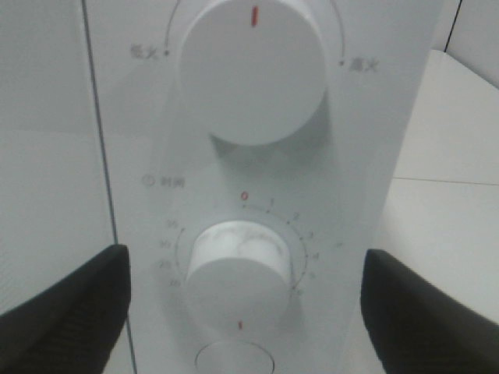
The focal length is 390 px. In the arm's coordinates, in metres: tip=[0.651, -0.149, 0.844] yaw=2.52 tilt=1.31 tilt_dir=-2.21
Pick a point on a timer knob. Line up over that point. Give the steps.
Timer knob: pixel (238, 269)
Where the gripper would land: (249, 281)
Error right in the picture ≈ -0.004 m
Error up in the picture ≈ 0.002 m
Picture right, in the arm's axes = (cos(yaw), sin(yaw)) = (cos(2.52), sin(2.52)) = (-0.813, 0.582)
Picture up, in the arm's axes = (-sin(yaw), cos(yaw)) = (-0.582, -0.813)
Move = error right · picture right + error up · picture up = -0.004 · (-0.813, 0.582) + 0.002 · (-0.582, -0.813) = (0.002, -0.004) m
Target = tip + move = (0.651, -0.149) + (0.002, -0.004) = (0.653, -0.153) m
Distance to move = √(0.002² + (-0.004)²) = 0.004 m
Lined up to begin with (within 0.02 m)? 0.004 < 0.02, so yes
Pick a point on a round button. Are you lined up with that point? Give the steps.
Round button: pixel (233, 360)
Where the gripper would land: (249, 281)
Error right in the picture ≈ -0.002 m
Error up in the picture ≈ 0.012 m, ignoring height (the point only appears below the landing spot because of the viewpoint)
Picture right, in the arm's axes = (cos(yaw), sin(yaw)) = (cos(2.52), sin(2.52)) = (-0.813, 0.582)
Picture up, in the arm's axes = (-sin(yaw), cos(yaw)) = (-0.582, -0.813)
Move = error right · picture right + error up · picture up = -0.002 · (-0.813, 0.582) + 0.012 · (-0.582, -0.813) = (-0.005, -0.011) m
Target = tip + move = (0.651, -0.149) + (-0.005, -0.011) = (0.646, -0.160) m
Distance to move = √((-0.005)² + (-0.011)²) = 0.012 m
Lined up (within 0.02 m)? 0.012 < 0.02, so yes
